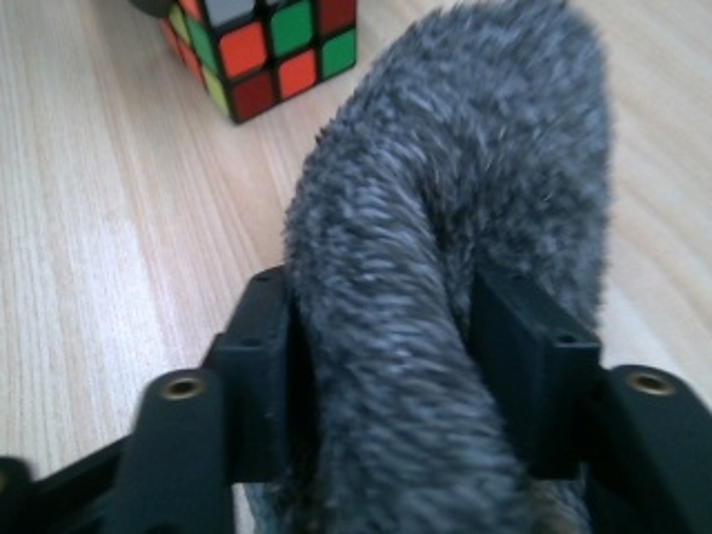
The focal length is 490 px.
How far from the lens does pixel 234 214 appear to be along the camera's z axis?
0.157m

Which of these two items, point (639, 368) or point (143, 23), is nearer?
point (639, 368)

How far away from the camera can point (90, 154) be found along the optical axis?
0.169 metres

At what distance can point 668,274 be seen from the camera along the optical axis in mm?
149

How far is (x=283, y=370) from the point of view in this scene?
2.99 inches

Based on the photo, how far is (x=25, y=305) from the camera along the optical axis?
141 millimetres

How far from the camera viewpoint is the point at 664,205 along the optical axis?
0.161 meters

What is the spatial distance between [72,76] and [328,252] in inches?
6.55

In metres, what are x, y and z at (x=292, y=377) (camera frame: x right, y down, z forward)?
(-0.011, 0.019, 0.081)

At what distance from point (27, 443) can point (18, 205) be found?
80 mm

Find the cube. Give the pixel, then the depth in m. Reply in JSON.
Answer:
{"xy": [261, 52], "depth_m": 0.158}

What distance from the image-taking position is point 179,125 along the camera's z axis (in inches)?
6.92

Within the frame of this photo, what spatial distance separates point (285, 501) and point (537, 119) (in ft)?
0.284

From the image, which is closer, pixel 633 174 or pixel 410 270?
pixel 410 270

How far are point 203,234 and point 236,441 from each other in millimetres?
96

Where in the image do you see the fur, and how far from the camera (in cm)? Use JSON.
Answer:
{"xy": [475, 143], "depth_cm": 9.6}

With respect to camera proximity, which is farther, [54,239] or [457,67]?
[54,239]

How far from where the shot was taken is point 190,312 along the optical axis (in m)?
0.141

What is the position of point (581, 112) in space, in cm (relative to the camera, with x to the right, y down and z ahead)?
(4.6, -3.2, 10.0)
